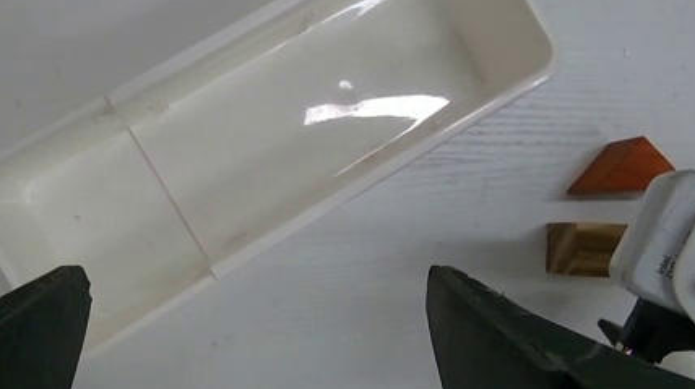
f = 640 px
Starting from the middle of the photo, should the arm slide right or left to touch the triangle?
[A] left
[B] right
[B]
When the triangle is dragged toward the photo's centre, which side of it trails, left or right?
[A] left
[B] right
[B]
